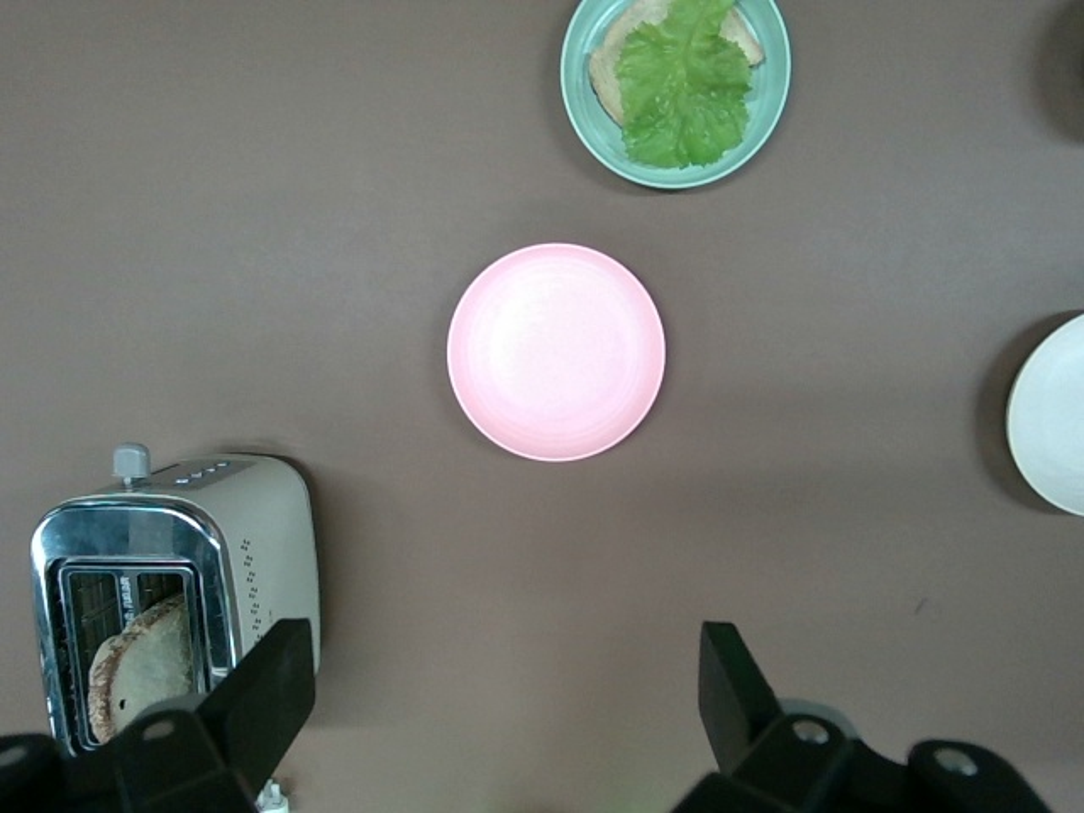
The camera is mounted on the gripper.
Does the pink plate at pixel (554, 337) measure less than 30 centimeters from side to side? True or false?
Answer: True
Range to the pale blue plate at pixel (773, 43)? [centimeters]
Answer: 56.3 centimeters
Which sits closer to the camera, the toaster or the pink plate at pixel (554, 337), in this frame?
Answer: The toaster
